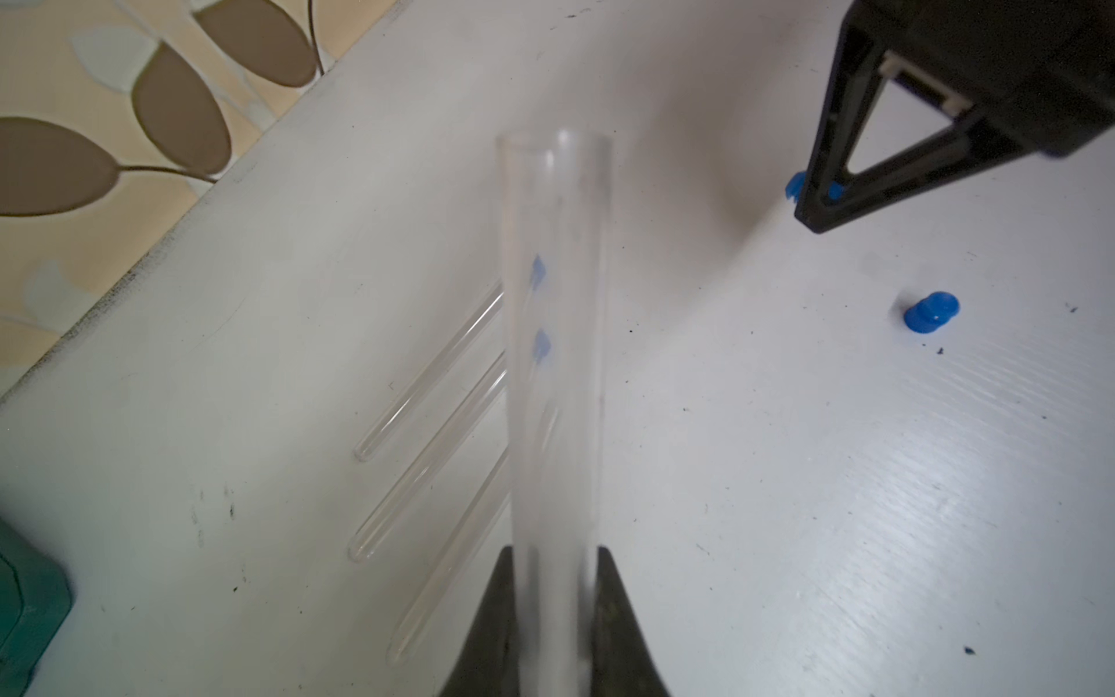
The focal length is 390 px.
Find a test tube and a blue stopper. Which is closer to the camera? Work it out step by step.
Test tube: at (462, 340), depth ≈ 26.3 cm
Blue stopper: at (938, 306), depth ≈ 19.8 cm
Depths: 19.8 < 26.3
Answer: blue stopper
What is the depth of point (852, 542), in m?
0.184
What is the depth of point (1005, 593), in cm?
16.7
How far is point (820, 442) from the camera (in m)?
0.201
